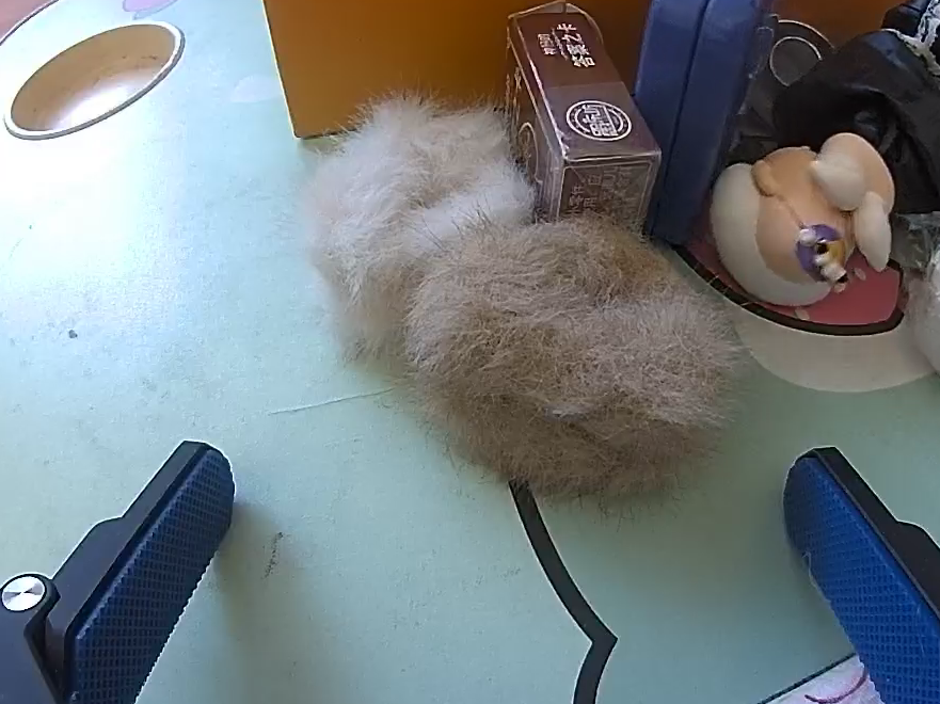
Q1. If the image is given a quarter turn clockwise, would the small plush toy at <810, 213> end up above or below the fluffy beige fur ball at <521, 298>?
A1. below

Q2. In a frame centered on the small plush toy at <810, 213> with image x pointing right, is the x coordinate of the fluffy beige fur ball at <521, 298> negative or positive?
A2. negative

